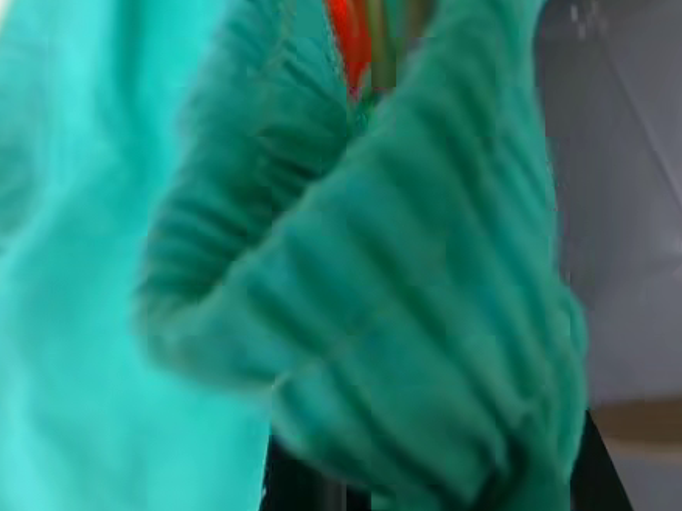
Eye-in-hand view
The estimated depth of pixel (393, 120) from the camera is 8 centimeters.
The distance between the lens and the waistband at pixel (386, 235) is 8 centimeters.
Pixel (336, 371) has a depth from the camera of 7 centimeters.
